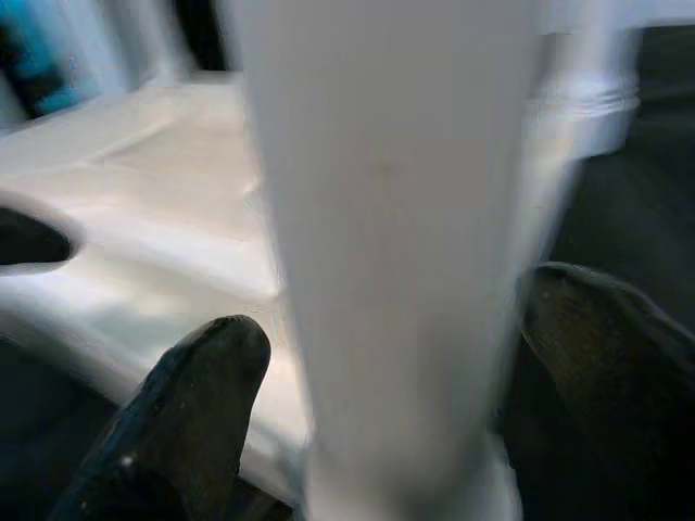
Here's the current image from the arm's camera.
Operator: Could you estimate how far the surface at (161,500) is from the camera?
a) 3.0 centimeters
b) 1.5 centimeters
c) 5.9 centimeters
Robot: c
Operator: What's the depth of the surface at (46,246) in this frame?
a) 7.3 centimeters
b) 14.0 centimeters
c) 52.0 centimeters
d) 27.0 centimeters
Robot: b
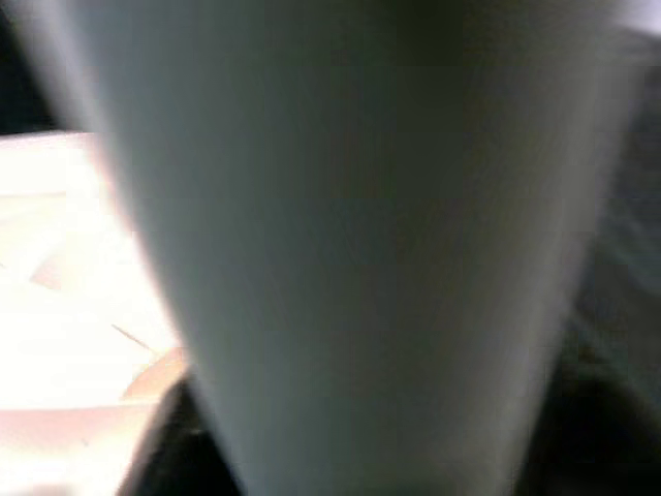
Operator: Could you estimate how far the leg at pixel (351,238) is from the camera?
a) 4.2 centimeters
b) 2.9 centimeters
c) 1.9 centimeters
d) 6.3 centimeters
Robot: a
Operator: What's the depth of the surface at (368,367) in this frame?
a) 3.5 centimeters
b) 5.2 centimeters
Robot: b
